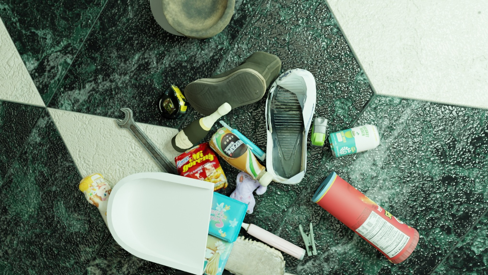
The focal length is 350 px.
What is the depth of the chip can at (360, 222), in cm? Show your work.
Opposite edges: (319, 186), (412, 252)
Physical size parallel to the image plane ≈ 24.6 cm
Apparent size = √((412 − 319)² + (252 − 186)²) = 114 px
Distance = focal length × physical size / apparent size = 350 × 24.6 / 114 = 75.5 cm
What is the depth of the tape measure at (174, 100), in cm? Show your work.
Opposite edges: (173, 84), (173, 119)
Physical size parallel to the image plane ≈ 8.4 cm
Apparent size = 119 − 84 = 35 px
Distance = focal length × physical size / apparent size = 350 × 8.4 / 35 = 84.0 cm
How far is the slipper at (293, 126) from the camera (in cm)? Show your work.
Opposite edges: (295, 68), (278, 182)
Physical size parallel to the image plane ≈ 26.0 cm
Apparent size = √((295 − 278)² + (182 − 68)²) = 115 px
Distance = focal length × physical size / apparent size = 350 × 26.0 / 115 = 79.1 cm
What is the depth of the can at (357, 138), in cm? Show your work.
Opposite edges: (330, 145), (378, 134)
Physical size parallel to the image plane ≈ 10.9 cm
Apparent size = √((378 − 330)² + (145 − 134)²) = 49 px
Distance = focal length × physical size / apparent size = 350 × 10.9 / 49 = 77.9 cm
